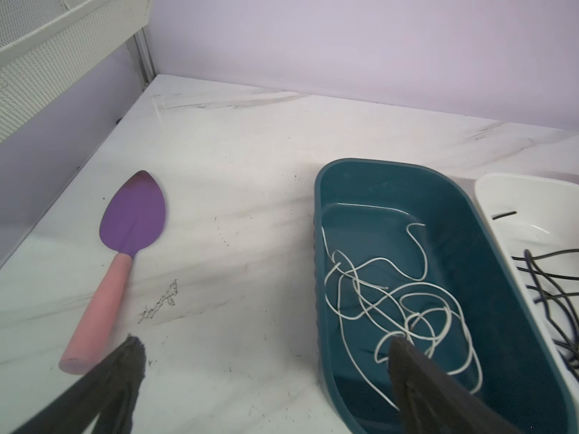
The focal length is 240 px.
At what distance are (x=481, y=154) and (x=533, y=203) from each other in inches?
5.21

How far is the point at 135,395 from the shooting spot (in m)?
0.082

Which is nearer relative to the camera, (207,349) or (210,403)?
(210,403)

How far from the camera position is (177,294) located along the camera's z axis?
239mm

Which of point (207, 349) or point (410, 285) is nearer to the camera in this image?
point (207, 349)

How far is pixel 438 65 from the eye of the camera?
46.5cm

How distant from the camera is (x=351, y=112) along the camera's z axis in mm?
464

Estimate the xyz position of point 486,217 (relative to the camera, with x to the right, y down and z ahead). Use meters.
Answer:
(0.193, 0.000, 0.260)

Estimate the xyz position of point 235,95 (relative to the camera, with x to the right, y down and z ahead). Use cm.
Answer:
(-10.5, -21.8, 45.8)

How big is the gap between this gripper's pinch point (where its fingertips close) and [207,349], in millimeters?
152

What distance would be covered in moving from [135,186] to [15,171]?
13.8 centimetres

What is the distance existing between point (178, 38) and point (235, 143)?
0.262 m

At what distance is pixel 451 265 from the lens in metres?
0.276

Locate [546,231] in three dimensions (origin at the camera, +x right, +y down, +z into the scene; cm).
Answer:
(32.3, 1.7, 34.0)

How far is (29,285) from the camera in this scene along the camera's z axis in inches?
8.80

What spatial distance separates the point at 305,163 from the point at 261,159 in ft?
0.221

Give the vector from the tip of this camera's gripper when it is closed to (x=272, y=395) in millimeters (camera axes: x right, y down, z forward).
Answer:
(-6, 90, 111)

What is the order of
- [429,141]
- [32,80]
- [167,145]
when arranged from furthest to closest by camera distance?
[429,141] → [167,145] → [32,80]

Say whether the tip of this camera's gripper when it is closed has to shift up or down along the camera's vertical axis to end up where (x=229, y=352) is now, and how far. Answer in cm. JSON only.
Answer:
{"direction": "down", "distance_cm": 6.5}

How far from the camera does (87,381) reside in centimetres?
6.4

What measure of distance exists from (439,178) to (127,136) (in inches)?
17.05

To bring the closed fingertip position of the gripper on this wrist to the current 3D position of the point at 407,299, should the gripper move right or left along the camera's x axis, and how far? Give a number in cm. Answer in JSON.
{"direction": "right", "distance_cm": 12.9}

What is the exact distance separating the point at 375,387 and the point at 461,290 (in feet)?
0.425

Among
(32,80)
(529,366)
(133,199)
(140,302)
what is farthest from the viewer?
(133,199)

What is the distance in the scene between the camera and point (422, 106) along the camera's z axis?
522 millimetres

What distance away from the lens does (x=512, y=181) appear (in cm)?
31.1

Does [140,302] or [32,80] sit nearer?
[32,80]
